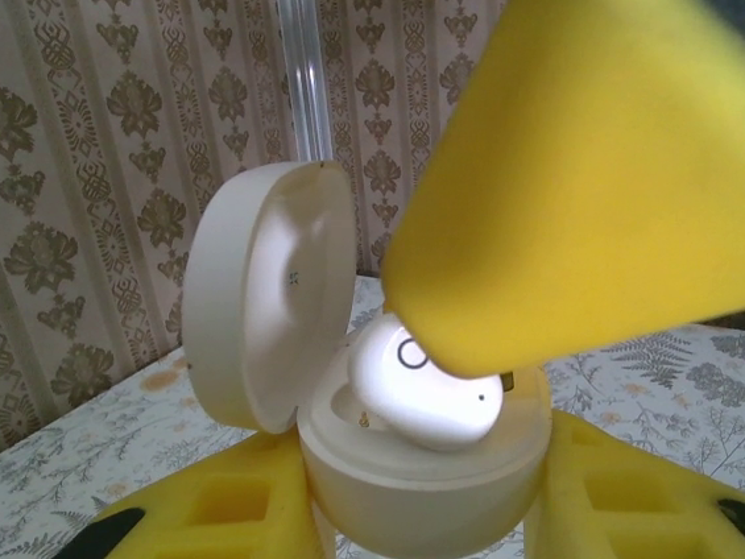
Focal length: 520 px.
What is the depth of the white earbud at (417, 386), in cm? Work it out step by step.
Actual span ≈ 2.0 cm
Edges: (352, 348), (489, 428)
Span in the image = √((489 − 352)² + (428 − 348)²) = 159 px
Distance = focal length × actual span / span in the image = 520 × 2.0 / 159 = 6.5 cm
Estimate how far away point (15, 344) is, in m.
0.50
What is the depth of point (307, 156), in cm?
83.9
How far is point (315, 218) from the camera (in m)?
0.10
